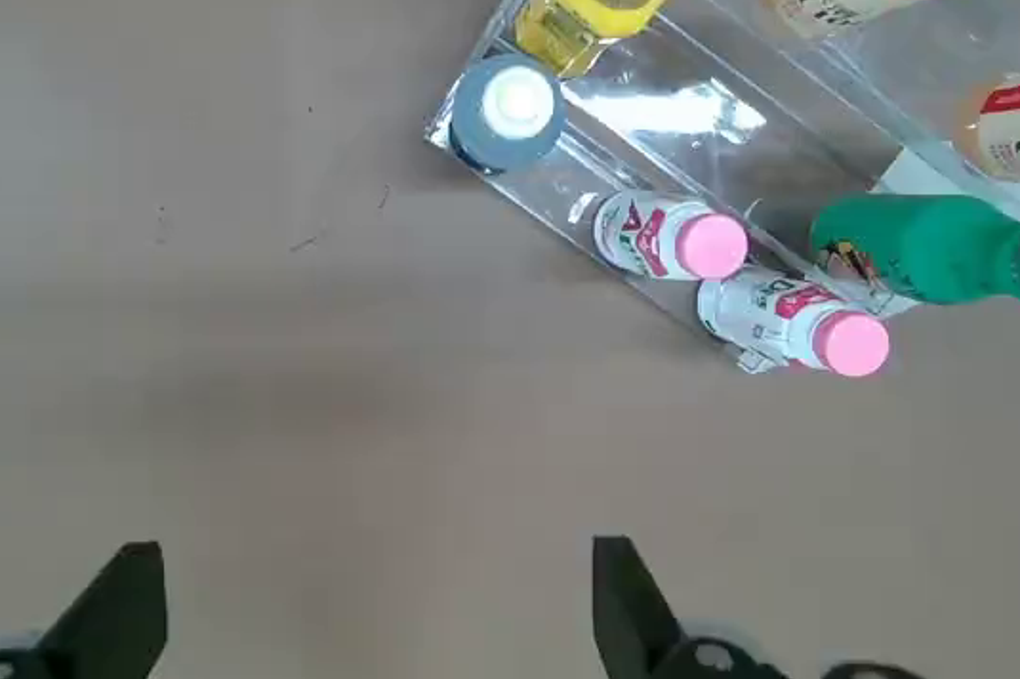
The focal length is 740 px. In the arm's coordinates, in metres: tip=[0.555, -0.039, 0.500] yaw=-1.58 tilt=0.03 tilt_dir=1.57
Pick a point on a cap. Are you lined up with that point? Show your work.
Cap: at (849, 340)
Spot straight below the gripper: (432, 282)
Offset right in the image ≈ 0.257 m
Offset up in the image ≈ -0.014 m
Image right, in the arm's axes = (cos(yaw), sin(yaw)) = (cos(-1.58), sin(-1.58)) = (-0.009, -1.000)
Image up, in the arm's axes = (-sin(yaw), cos(yaw)) = (1.000, -0.009)
Move = offset right * image right + offset up * image up = 0.257 * (-0.009, -1.000) + (-0.014) * (1.000, -0.009) = (-0.016, -0.257) m
New position = tip + move = (0.555, -0.039) + (-0.016, -0.257) = (0.539, -0.296) m
Length of the move = sqrt((-0.016)^2 + (-0.257)^2) = 0.257 m
Lined up (within 0.02 m)? 0.257 >= 0.02, so no
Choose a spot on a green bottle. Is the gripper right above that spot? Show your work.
Green bottle: at (929, 248)
Spot straight below the gripper: (432, 282)
Offset right in the image ≈ 0.287 m
Offset up in the image ≈ 0.044 m
Image right, in the arm's axes = (cos(yaw), sin(yaw)) = (cos(-1.58), sin(-1.58)) = (-0.009, -1.000)
Image up, in the arm's axes = (-sin(yaw), cos(yaw)) = (1.000, -0.009)
Move = offset right * image right + offset up * image up = 0.287 * (-0.009, -1.000) + 0.044 * (1.000, -0.009) = (0.041, -0.287) m
New position = tip + move = (0.555, -0.039) + (0.041, -0.287) = (0.596, -0.326) m
Length of the move = sqrt(0.041^2 + (-0.287)^2) = 0.290 m
Lined up (within 0.02 m)? 0.290 >= 0.02, so no
